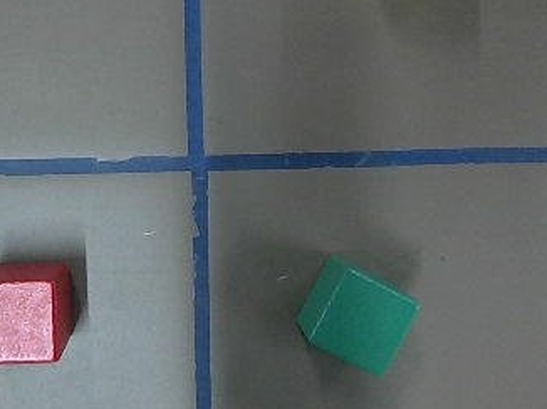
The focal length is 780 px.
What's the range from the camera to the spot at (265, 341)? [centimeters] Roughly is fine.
50 cm
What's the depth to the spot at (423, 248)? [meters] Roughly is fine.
0.51 m
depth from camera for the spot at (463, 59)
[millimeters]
496 mm
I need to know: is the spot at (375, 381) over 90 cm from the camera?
no
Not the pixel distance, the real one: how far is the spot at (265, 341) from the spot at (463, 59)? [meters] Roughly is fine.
0.21 m
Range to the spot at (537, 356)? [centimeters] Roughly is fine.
52 cm
